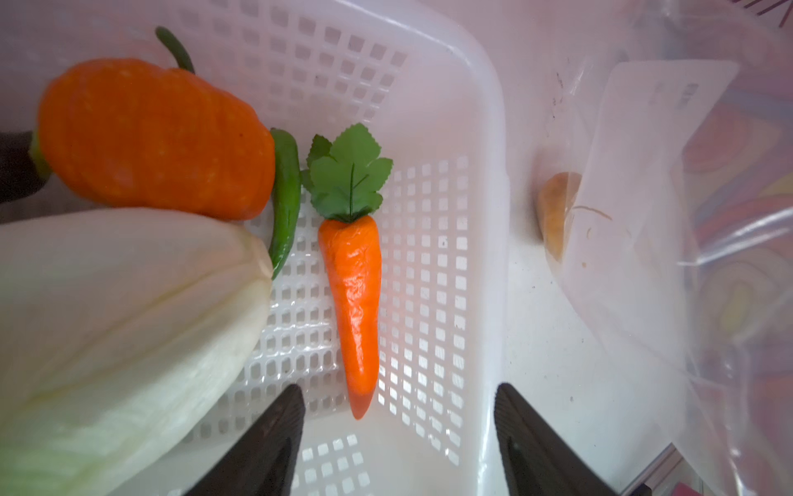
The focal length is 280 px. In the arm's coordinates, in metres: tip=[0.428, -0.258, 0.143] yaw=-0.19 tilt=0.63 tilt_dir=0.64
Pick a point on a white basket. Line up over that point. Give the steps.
White basket: pixel (326, 64)
Where the gripper would land: (320, 313)
Offset right in the image ≈ -0.011 m, ignoring height (the point only appears right of the landing spot because of the viewpoint)
Offset up in the image ≈ 0.132 m
Image right, in the arm's axes = (cos(yaw), sin(yaw)) = (cos(-0.19), sin(-0.19)) = (0.982, -0.189)
Image up, in the arm's axes = (-sin(yaw), cos(yaw)) = (0.189, 0.982)
Move = offset right * image right + offset up * image up = -0.011 * (0.982, -0.189) + 0.132 * (0.189, 0.982) = (0.014, 0.132) m
Target = tip + move = (0.428, -0.258) + (0.014, 0.132) = (0.442, -0.126) m
Distance to move = sqrt(0.014^2 + 0.132^2) = 0.133 m
Already lined up (within 0.02 m)? 0.133 >= 0.02, so no
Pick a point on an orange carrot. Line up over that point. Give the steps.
Orange carrot: pixel (348, 242)
Where the gripper would land: (320, 313)
Offset right in the image ≈ 0.009 m
Offset up in the image ≈ 0.051 m
Image right, in the arm's axes = (cos(yaw), sin(yaw)) = (cos(-0.19), sin(-0.19)) = (0.982, -0.189)
Image up, in the arm's axes = (-sin(yaw), cos(yaw)) = (0.189, 0.982)
Move = offset right * image right + offset up * image up = 0.009 * (0.982, -0.189) + 0.051 * (0.189, 0.982) = (0.018, 0.048) m
Target = tip + move = (0.428, -0.258) + (0.018, 0.048) = (0.446, -0.210) m
Distance to move = sqrt(0.018^2 + 0.048^2) = 0.051 m
Already lined up (within 0.02 m)? 0.051 >= 0.02, so no
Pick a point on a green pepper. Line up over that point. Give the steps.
Green pepper: pixel (287, 166)
Where the gripper would land: (320, 313)
Offset right in the image ≈ -0.026 m
Offset up in the image ≈ 0.094 m
Image right, in the arm's axes = (cos(yaw), sin(yaw)) = (cos(-0.19), sin(-0.19)) = (0.982, -0.189)
Image up, in the arm's axes = (-sin(yaw), cos(yaw)) = (0.189, 0.982)
Move = offset right * image right + offset up * image up = -0.026 * (0.982, -0.189) + 0.094 * (0.189, 0.982) = (-0.008, 0.097) m
Target = tip + move = (0.428, -0.258) + (-0.008, 0.097) = (0.420, -0.161) m
Distance to move = sqrt((-0.008)^2 + 0.097^2) = 0.097 m
Already lined up (within 0.02 m)? 0.097 >= 0.02, so no
